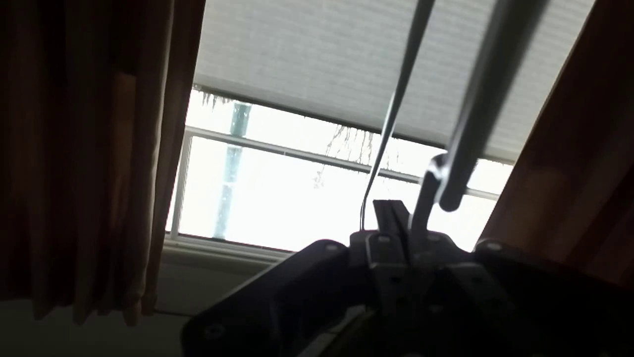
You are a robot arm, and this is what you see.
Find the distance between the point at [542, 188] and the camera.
106.9 cm

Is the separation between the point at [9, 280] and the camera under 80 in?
yes

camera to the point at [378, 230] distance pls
13.1 cm

